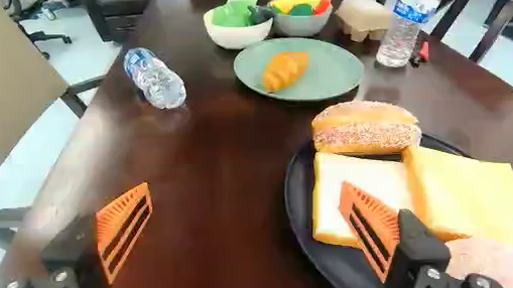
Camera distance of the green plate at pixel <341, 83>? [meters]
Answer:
0.447 m.
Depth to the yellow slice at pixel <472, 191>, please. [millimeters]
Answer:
234 mm.
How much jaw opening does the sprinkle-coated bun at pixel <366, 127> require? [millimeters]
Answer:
65 mm.
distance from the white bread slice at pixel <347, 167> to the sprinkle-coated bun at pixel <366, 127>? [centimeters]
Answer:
5.1 cm.
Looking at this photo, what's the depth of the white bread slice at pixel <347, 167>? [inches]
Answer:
11.0 in.
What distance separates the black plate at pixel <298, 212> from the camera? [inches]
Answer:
10.1 in.
